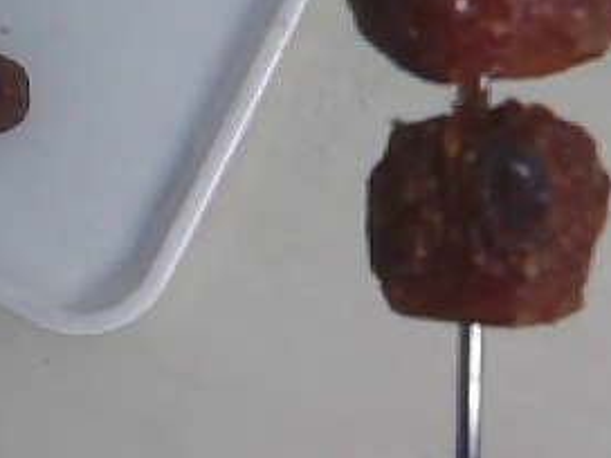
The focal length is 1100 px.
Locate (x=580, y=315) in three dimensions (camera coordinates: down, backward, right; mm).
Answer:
(25, -311, 79)

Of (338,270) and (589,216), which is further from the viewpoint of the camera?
(338,270)

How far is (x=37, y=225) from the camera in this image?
0.37 m

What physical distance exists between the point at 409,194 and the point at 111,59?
0.902 ft

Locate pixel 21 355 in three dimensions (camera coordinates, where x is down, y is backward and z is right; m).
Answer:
(0.041, -0.369, -0.089)

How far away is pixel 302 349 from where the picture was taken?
0.34m

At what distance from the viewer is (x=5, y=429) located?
1.211ft

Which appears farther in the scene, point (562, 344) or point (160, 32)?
point (160, 32)

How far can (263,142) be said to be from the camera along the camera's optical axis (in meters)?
0.35

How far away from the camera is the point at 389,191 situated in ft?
0.35

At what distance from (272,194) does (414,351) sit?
0.07 metres

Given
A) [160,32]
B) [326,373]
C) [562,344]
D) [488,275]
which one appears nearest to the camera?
[488,275]

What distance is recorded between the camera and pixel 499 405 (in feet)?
1.04

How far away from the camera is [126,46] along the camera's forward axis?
0.36 metres

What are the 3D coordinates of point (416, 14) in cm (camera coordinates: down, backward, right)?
(-1.9, -9.8, 1.0)

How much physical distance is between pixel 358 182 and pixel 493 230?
239 mm

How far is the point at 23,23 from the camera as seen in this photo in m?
0.38

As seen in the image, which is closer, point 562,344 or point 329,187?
point 562,344

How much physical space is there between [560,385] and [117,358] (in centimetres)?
13.9

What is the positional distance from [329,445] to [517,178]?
9.67 inches

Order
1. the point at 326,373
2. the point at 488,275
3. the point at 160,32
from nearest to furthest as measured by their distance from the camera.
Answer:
1. the point at 488,275
2. the point at 326,373
3. the point at 160,32

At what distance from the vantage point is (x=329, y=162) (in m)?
0.34
